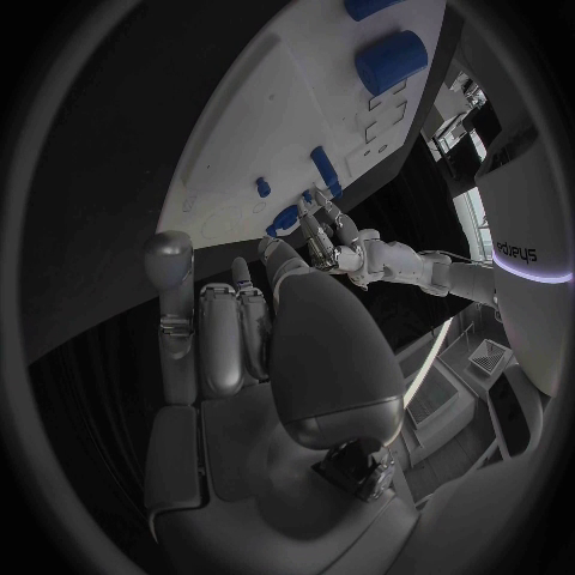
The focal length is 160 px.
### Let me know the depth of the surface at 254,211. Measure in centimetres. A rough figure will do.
roughly 24 cm

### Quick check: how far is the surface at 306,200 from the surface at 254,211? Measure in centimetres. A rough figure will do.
roughly 12 cm

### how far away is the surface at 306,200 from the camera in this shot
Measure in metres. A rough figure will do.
roughly 0.30 m

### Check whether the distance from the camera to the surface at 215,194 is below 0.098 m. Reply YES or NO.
NO

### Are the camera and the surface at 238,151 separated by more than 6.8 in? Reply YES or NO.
NO

